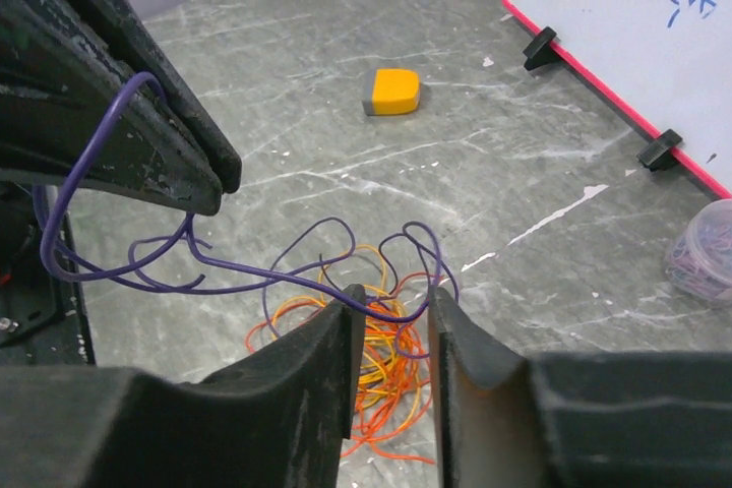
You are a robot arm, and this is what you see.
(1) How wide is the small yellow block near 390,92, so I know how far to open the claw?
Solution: About 5.2 cm
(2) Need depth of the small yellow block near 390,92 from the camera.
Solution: About 41.4 cm
